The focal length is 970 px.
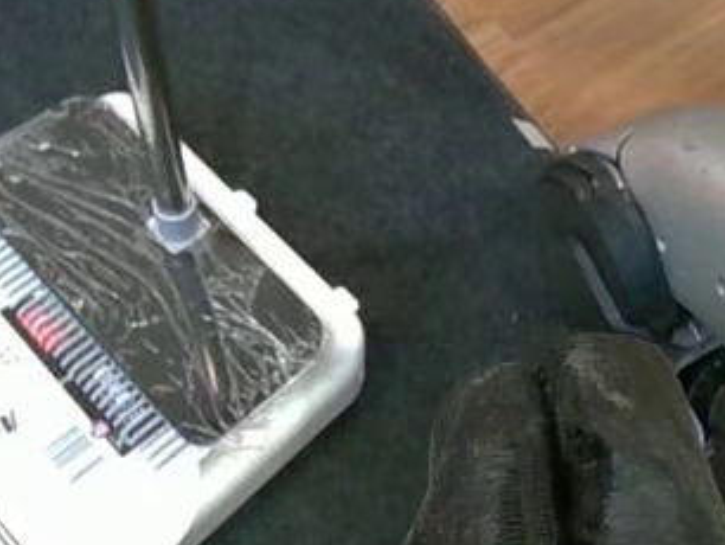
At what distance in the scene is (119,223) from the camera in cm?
54.0

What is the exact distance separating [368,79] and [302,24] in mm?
67

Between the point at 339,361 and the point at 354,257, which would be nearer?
the point at 339,361

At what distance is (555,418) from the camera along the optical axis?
8.2 cm

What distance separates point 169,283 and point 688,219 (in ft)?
0.993

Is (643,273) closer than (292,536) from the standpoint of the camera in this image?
Yes

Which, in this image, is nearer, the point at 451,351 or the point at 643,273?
the point at 643,273

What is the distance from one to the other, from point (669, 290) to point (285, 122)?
40.5cm

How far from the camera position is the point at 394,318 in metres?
0.623

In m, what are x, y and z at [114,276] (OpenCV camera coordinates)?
(-0.128, 0.001, 0.529)

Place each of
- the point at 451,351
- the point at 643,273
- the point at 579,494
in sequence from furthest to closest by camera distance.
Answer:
the point at 451,351, the point at 643,273, the point at 579,494

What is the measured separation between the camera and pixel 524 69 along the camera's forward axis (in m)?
0.744

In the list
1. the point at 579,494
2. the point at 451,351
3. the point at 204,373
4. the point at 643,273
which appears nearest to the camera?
the point at 579,494

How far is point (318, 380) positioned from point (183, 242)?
0.340 ft

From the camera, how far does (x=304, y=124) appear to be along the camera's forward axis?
0.686m

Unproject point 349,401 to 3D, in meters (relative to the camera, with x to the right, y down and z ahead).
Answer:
(-0.006, 0.072, 0.550)

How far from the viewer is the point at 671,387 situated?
0.084 meters

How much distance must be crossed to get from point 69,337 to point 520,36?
0.408m

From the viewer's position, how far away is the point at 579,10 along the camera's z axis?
78.1 centimetres

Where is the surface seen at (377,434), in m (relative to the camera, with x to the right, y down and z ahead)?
(0.011, 0.097, 0.591)

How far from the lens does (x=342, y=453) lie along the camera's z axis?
585 millimetres

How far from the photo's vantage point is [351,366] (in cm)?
53.7

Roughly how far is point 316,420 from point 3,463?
0.558 feet
